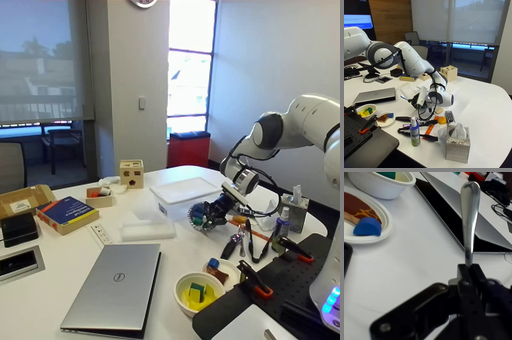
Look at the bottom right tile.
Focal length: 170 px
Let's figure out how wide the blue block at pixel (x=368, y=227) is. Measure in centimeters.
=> 3.5cm.
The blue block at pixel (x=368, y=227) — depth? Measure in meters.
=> 0.239m.
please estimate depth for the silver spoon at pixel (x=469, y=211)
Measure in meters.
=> 0.170m.
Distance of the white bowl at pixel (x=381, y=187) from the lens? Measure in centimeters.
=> 33.4cm.
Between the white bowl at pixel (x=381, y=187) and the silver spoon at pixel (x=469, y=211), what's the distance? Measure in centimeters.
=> 23.4cm.
